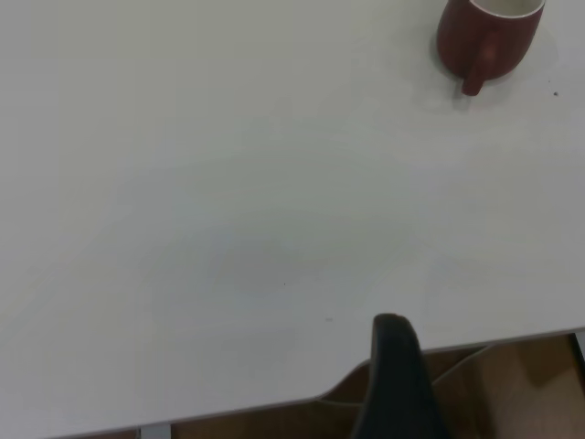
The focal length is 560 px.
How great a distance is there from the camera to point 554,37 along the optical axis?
1.988 ft

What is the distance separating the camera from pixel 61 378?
0.443 m

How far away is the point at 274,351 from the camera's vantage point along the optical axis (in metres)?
0.455

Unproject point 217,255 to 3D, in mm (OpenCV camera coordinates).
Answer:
(-71, 26, 489)

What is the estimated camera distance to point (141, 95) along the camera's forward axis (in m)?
0.561

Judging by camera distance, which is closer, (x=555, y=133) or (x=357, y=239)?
(x=357, y=239)

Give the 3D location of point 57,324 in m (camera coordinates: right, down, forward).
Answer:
(-0.197, 0.080, 0.461)

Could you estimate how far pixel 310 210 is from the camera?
0.511 m

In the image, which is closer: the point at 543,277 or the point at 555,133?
the point at 543,277

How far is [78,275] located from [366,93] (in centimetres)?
32.3

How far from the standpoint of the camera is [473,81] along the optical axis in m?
0.541

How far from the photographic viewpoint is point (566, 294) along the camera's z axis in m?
0.481

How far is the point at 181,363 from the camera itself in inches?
17.71

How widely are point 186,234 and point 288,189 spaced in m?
0.101

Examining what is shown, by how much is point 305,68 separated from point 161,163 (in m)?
0.180

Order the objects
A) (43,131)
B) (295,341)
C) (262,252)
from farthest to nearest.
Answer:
1. (43,131)
2. (262,252)
3. (295,341)

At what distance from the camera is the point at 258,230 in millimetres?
501

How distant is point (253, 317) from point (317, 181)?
14.3 cm

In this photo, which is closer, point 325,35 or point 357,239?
point 357,239

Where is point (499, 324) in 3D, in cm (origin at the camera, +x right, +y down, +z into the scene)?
(16.7, 8.2, 46.8)

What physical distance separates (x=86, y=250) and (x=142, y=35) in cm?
24.7

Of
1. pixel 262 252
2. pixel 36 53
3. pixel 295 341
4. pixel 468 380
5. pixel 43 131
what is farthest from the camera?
pixel 468 380

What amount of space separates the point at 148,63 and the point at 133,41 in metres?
0.034
